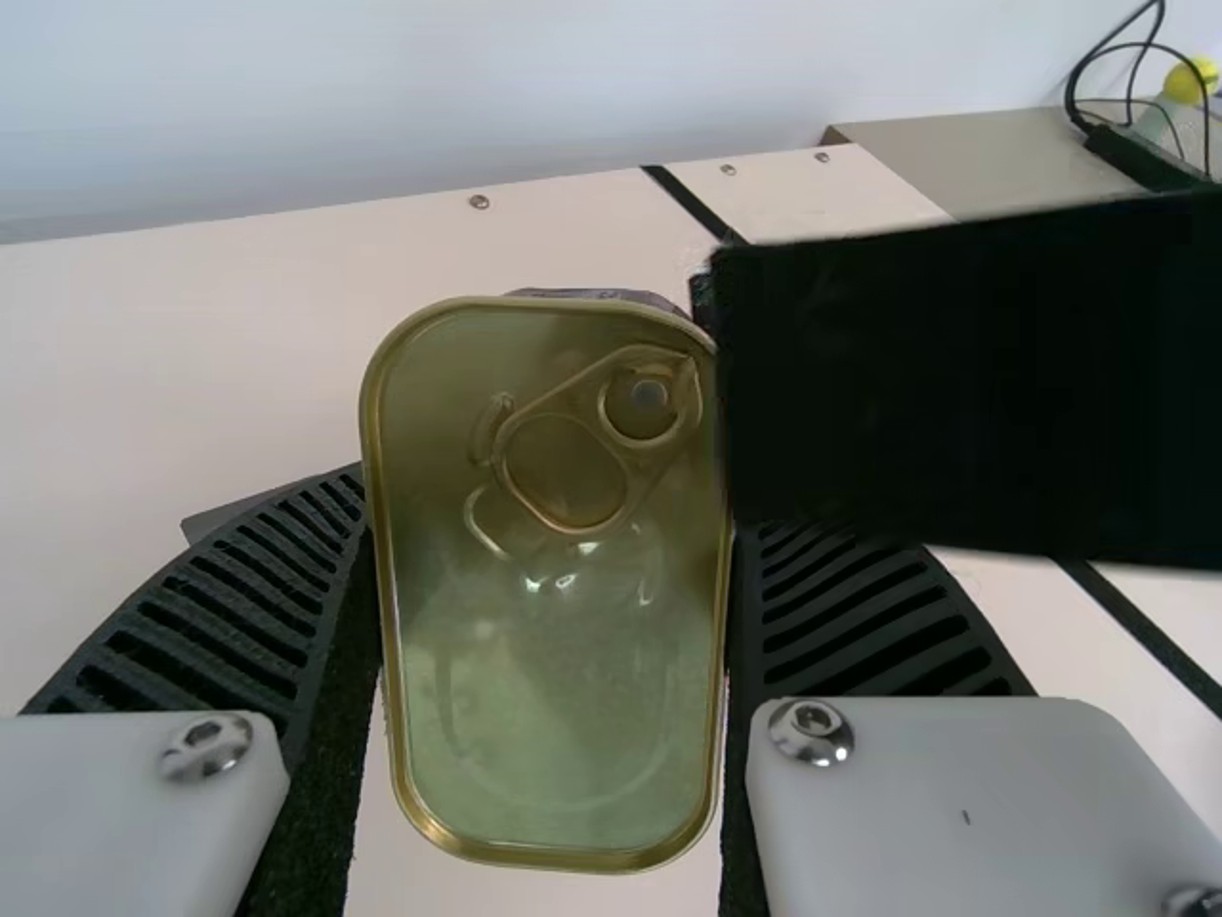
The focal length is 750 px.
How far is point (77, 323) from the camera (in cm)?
36.6
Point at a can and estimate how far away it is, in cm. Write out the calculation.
Pixel: (556, 746)
Edges: (529, 294), (579, 871)
Size in the image = √((579 − 529)² + (871 − 294)²) = 579 px
Real size ≈ 8.8 cm
Depth = focal length × real size ÷ size in the image = 750 × 8.8 ÷ 579 = 11.4 cm
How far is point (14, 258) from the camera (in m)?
0.381
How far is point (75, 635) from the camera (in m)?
0.276
